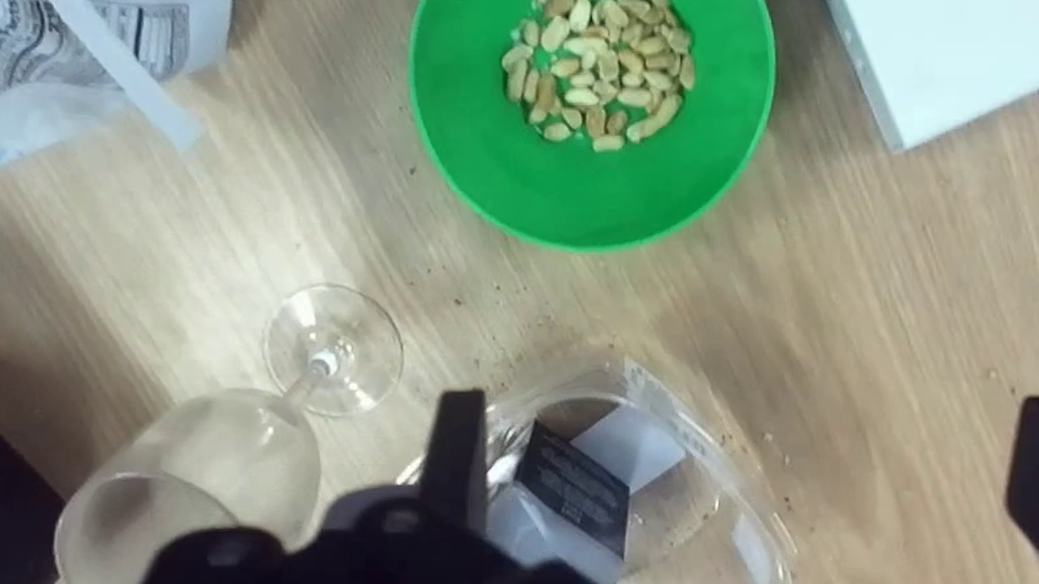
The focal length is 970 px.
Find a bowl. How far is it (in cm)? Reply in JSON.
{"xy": [584, 199], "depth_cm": 47.2}
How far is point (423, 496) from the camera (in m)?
0.123
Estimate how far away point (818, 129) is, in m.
0.490
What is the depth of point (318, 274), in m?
0.535
